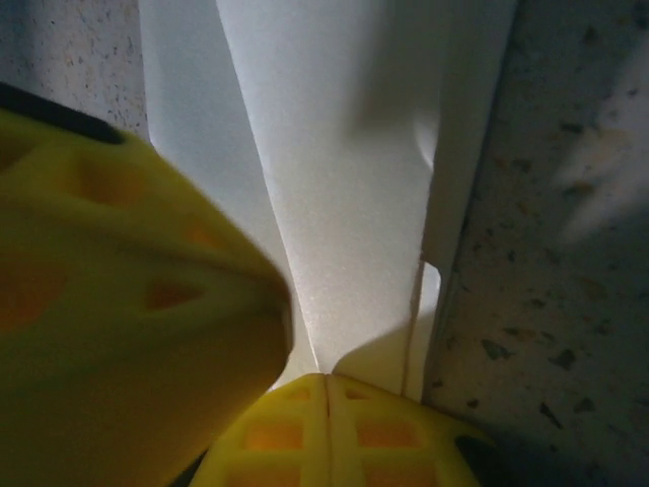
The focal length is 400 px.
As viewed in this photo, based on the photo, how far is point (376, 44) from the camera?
6.1 cm

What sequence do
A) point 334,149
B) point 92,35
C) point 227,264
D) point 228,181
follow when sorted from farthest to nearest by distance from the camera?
point 92,35 → point 228,181 → point 334,149 → point 227,264

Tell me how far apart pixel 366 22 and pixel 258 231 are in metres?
0.052

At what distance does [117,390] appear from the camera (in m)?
0.034

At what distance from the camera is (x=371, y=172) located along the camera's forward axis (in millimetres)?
68

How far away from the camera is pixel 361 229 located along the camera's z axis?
0.241ft

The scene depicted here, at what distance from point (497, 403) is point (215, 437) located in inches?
1.77

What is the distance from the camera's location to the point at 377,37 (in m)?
0.060

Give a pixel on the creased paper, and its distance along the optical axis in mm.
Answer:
(335,183), 75 mm

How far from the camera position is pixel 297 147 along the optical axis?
0.259 ft

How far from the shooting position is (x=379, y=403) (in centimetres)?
7.5

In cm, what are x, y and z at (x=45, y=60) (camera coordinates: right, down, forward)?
(-11.7, -7.8, 16.4)

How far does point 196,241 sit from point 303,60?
0.042 metres

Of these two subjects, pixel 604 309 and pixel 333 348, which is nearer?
pixel 604 309

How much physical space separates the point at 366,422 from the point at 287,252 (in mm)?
40

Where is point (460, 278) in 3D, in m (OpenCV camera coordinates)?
(0.022, 0.005, 0.064)

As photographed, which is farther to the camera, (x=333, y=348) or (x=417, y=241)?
(x=333, y=348)

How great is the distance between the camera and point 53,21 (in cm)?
14.7
